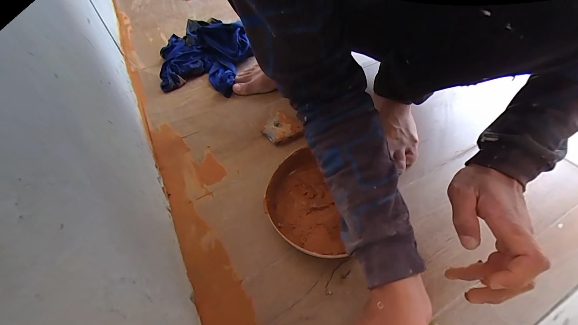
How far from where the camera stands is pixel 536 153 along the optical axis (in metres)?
0.264

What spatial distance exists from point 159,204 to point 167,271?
116 millimetres

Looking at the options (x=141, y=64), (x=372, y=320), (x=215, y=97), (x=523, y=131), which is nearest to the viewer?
(x=372, y=320)

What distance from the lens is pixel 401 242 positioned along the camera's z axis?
229 millimetres

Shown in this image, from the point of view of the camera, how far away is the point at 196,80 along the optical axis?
1.977 feet

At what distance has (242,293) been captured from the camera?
1.038ft

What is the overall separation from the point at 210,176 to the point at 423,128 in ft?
1.336

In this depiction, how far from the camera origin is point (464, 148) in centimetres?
43.8

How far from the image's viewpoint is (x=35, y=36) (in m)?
0.231

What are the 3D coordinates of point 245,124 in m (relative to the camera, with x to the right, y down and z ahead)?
(-0.088, -0.077, 0.497)

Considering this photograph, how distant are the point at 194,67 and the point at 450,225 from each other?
61.0 centimetres

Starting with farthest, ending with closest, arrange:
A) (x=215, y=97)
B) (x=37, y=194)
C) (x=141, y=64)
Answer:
(x=141, y=64) > (x=215, y=97) > (x=37, y=194)

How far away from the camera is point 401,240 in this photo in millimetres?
230

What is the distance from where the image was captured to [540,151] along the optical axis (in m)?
0.264

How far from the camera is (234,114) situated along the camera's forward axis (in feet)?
1.701

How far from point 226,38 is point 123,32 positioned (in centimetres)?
39.9

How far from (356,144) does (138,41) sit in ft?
2.612

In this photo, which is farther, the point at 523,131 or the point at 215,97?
the point at 215,97

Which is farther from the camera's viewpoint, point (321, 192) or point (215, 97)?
point (215, 97)

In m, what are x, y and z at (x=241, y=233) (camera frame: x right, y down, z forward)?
(-0.071, 0.105, 0.366)

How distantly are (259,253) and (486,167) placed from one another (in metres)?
0.299

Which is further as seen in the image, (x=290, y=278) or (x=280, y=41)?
(x=290, y=278)

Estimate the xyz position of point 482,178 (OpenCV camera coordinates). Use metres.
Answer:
(0.208, 0.018, 0.266)
